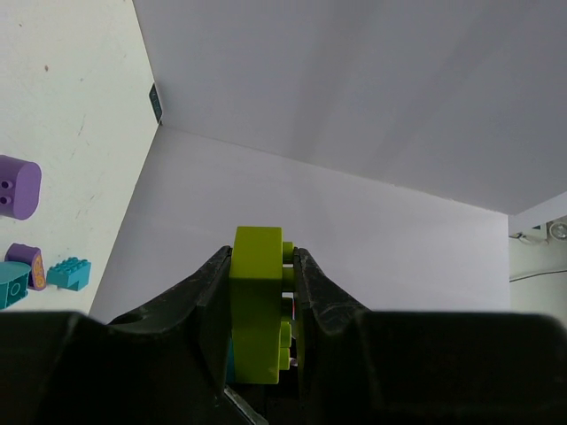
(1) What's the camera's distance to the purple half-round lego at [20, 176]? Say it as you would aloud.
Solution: three hundred forty-seven millimetres
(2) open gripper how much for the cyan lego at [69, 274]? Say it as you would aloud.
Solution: sixty-one millimetres
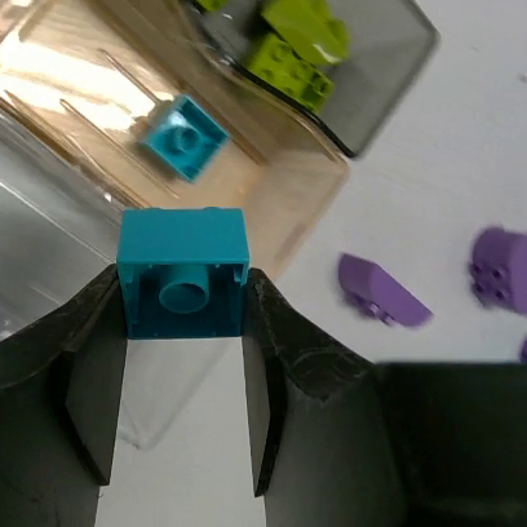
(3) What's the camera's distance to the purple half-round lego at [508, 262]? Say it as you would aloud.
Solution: three hundred forty-nine millimetres
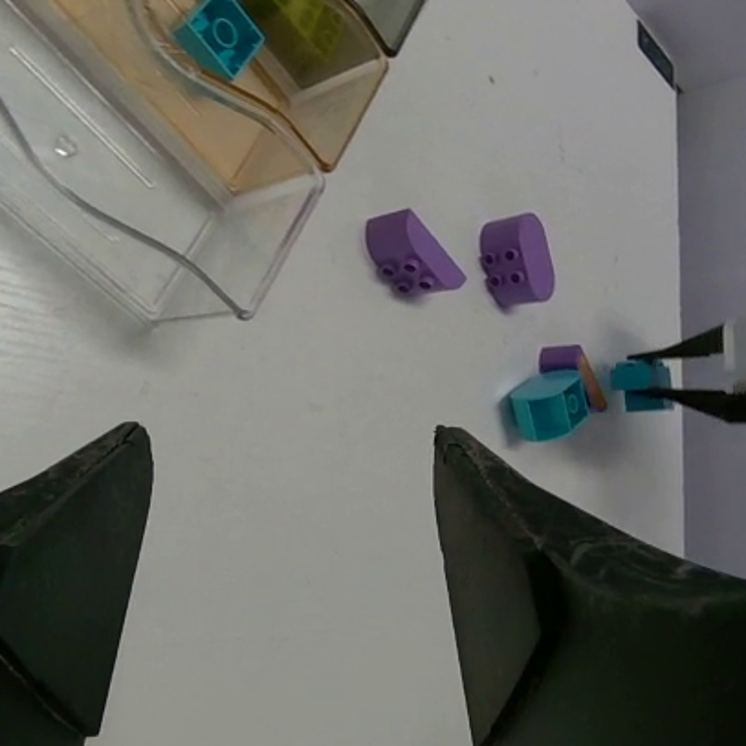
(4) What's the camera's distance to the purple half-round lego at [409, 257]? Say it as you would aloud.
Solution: four hundred nine millimetres
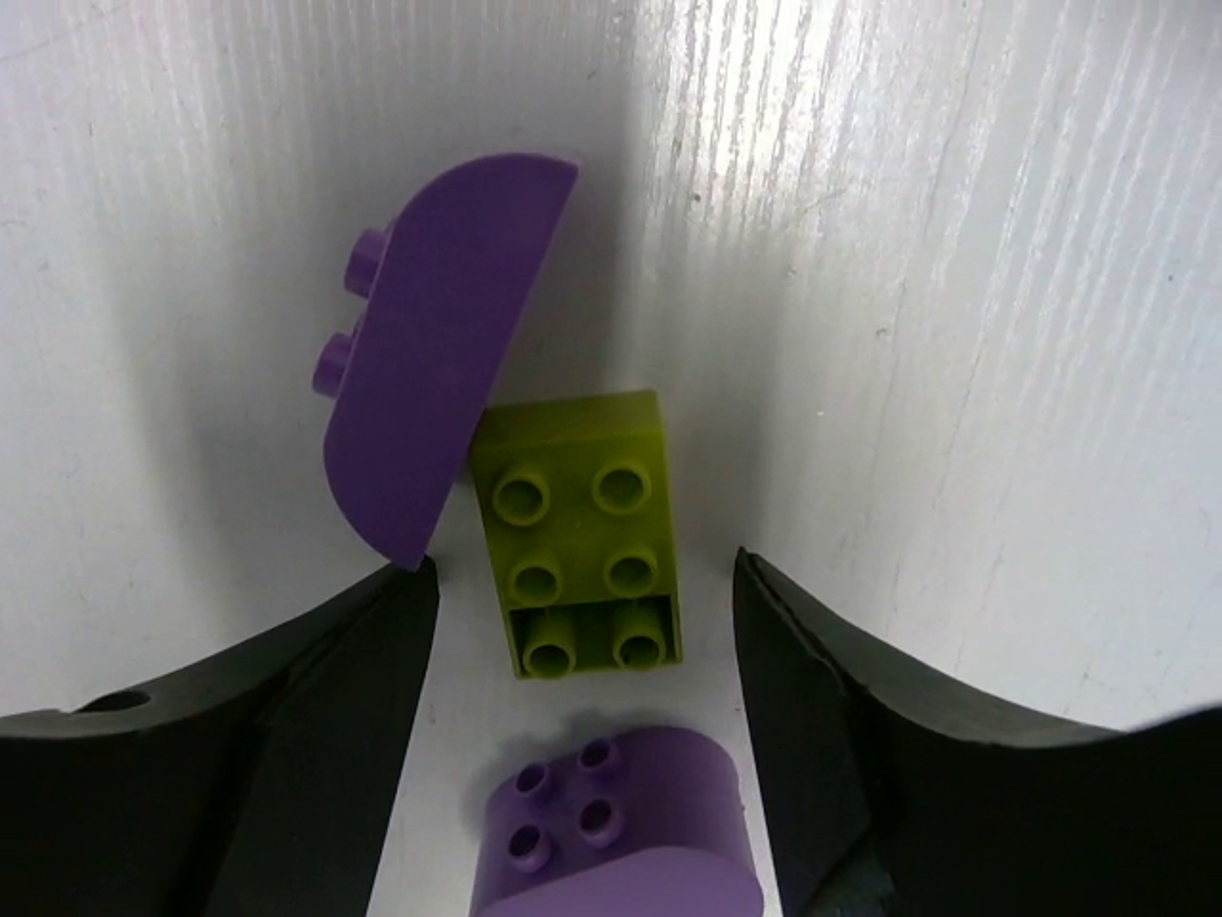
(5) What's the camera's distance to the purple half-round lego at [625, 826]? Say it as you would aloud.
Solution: one hundred forty-eight millimetres
